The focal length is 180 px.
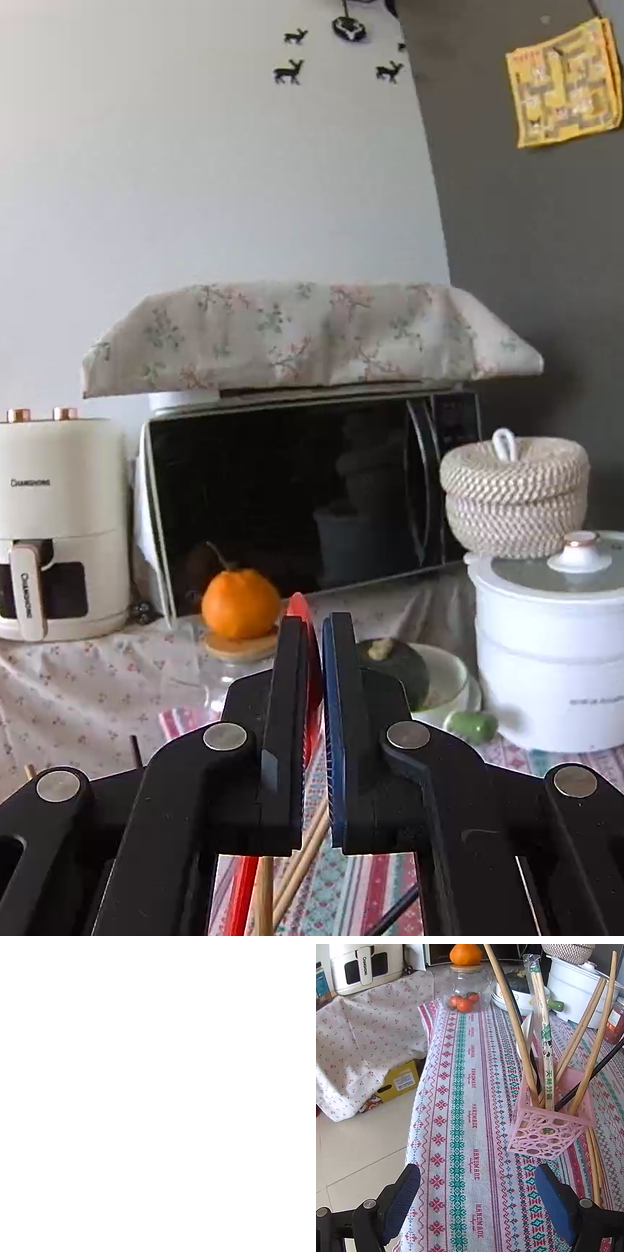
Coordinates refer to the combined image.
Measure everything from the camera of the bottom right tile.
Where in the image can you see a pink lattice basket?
[550,1130]

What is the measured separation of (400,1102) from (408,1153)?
48.0cm

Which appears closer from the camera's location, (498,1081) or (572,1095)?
(572,1095)

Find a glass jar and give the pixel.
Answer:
(466, 988)

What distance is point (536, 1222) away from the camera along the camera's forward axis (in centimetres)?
16.7

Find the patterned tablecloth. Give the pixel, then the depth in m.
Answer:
[460,1125], 0.249 m

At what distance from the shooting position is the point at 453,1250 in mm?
147

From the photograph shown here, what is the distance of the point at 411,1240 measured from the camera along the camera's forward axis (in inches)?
5.92

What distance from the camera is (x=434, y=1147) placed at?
0.23 m

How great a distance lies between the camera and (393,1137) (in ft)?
1.91

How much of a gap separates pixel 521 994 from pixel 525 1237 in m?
0.48

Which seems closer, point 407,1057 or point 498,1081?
point 498,1081

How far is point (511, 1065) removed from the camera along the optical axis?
326mm

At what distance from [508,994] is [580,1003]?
0.42 meters

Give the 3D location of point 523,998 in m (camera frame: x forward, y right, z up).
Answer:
(0.398, 0.129, 0.253)

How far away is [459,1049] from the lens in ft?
1.15

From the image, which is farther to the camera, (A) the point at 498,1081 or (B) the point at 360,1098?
(B) the point at 360,1098

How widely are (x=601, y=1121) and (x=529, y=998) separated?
0.33m

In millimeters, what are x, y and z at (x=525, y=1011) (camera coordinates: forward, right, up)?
(425, 140, 228)

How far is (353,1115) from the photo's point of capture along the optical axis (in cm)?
58.2
